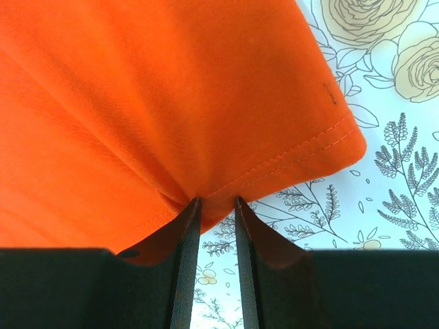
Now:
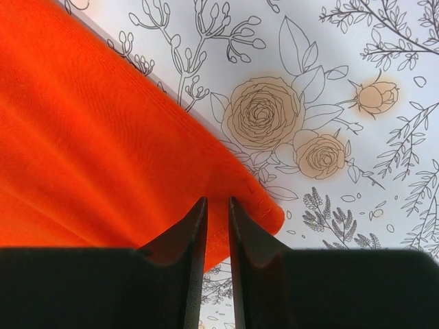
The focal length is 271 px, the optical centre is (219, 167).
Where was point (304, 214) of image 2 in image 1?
[378, 150]
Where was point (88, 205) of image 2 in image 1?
[110, 96]
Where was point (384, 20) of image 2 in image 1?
out of view
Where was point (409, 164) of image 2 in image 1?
out of view
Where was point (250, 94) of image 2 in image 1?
out of view
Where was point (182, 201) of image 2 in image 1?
[233, 107]
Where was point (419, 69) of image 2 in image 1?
out of view
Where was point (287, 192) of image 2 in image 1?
[368, 116]
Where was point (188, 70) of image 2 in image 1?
out of view
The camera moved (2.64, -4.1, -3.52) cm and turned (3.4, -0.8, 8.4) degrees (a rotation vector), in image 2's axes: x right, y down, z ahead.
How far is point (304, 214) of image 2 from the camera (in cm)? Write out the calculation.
In image 1: (378, 150)
Lens distortion: small
Without the rotation = (378, 150) rotated by (-3.4, 0.8, -8.4) degrees = (379, 143)
Parallax in x = 379 − 304 = 75 px
Pixels from centre = 379 − 219 = 160 px
Depth = (focal length × move right − pixels from centre × move ahead) ÷ parallax = (271 × 2.64 − 160 × (-3.52)) ÷ 75 = (715.44 − (-563.2)) ÷ 75 = 1278.64 ÷ 75 = 17.0 cm
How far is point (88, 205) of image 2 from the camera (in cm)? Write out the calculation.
In image 1: (110, 96)
Lens distortion: small
Without the rotation = (110, 96) rotated by (-3.4, 0.8, -8.4) degrees = (108, 129)
Parallax in y = 129 − 205 = -76 px
Pixels from centre = 129 − 167 = -38 px
Depth = (focal length × move down − pixels from centre × move ahead) ÷ parallax = (271 × (-4.1) − (-38) × (-3.52)) ÷ (-76) = (-1111.1 − 133.76) ÷ (-76) = -1244.86 ÷ (-76) = 16.4 cm
